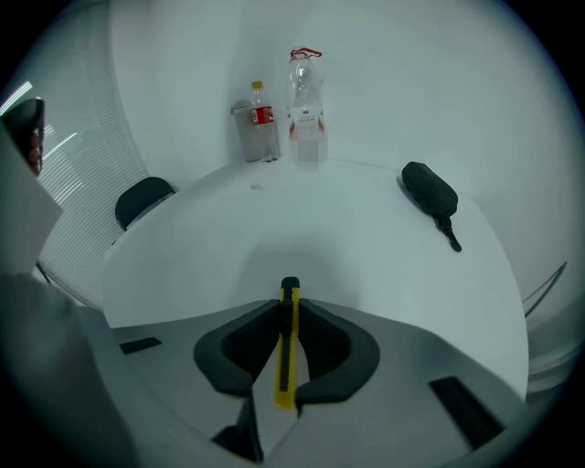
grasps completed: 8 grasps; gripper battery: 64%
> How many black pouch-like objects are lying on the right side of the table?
There is one.
> Figure out whether the spot at pixel [204, 139] or the white table at [347, 239] is nearer the camera.
I'd say the white table at [347, 239].
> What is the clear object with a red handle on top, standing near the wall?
a large plastic bottle
> Compute the norm of the vector from the spot at pixel [233, 239] to the spot at pixel [204, 139].
Looks like 70.0 centimeters.
> What's the distance from my viewpoint to the spot at pixel [380, 303]?
Roughly 11.4 centimeters from the viewpoint.
> Between the spot at pixel [313, 231] and the white table at [347, 239], how far is it?
Around 4.7 centimeters.
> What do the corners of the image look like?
dark, with a fisheye vignette
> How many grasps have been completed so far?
8 grasps
